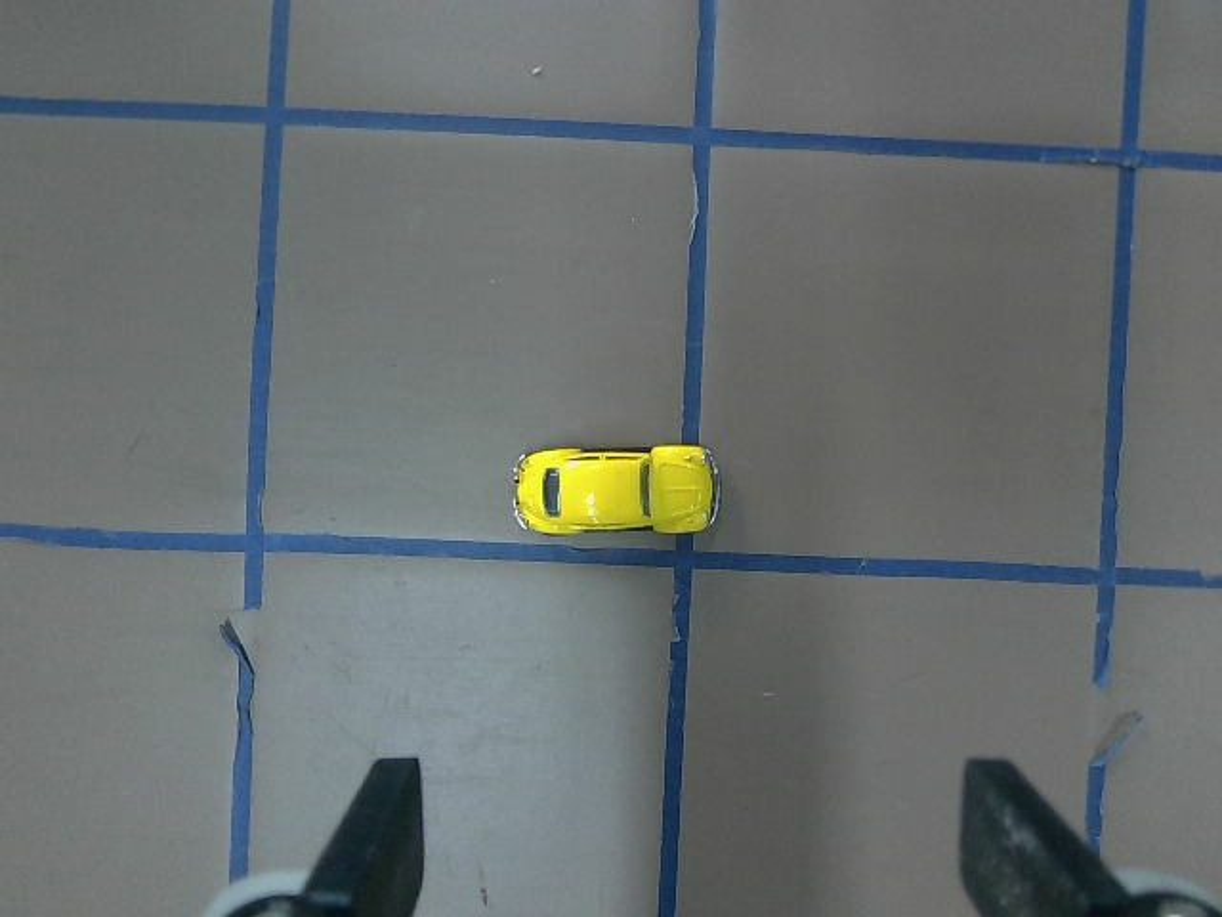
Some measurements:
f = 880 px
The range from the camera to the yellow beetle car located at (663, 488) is 465 mm.
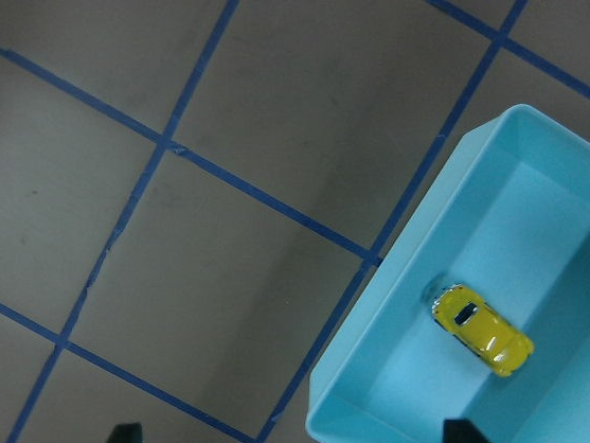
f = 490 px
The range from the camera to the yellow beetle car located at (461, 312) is 465 mm.
